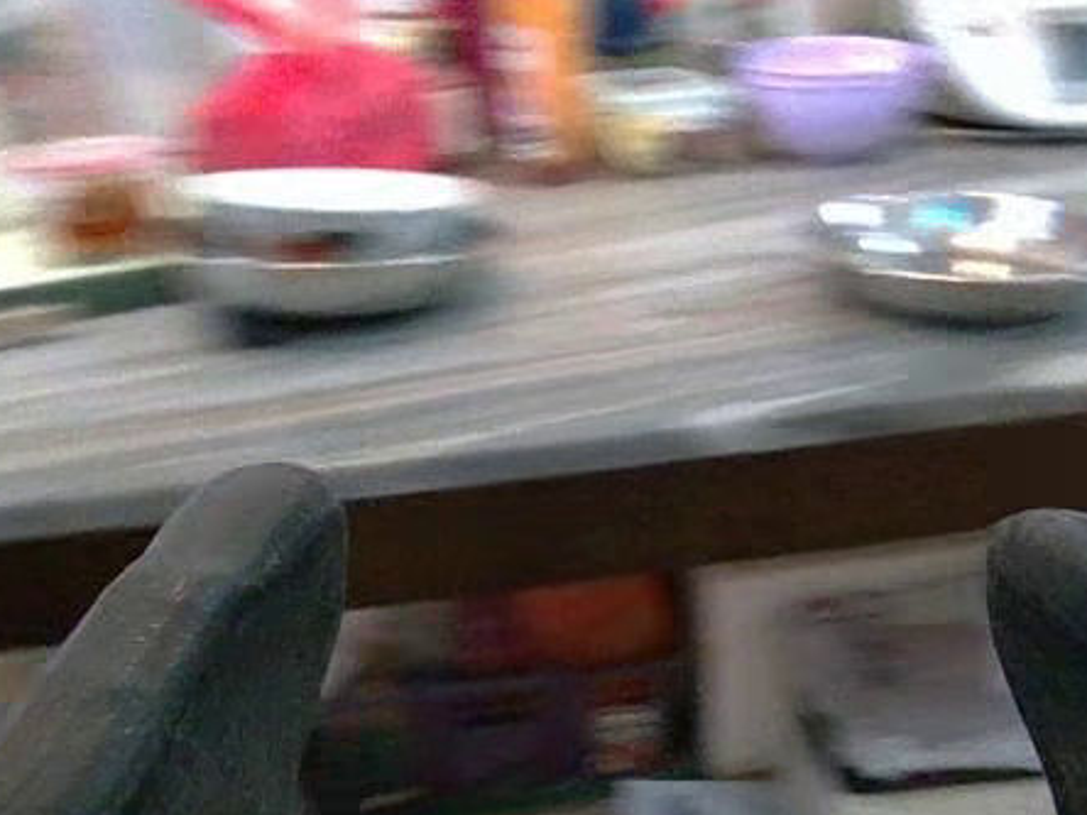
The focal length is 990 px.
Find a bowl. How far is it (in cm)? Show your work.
Pixel: (848, 111)
Edges: (747, 99), (926, 99)
Apparent span = 926 − 747 = 179 px
Actual span ≈ 13.4 cm
Depth = focal length × actual span ÷ apparent span = 990 × 13.4 ÷ 179 = 74.1 cm
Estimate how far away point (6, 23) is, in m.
0.778
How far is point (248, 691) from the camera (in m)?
0.074
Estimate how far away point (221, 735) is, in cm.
7.0
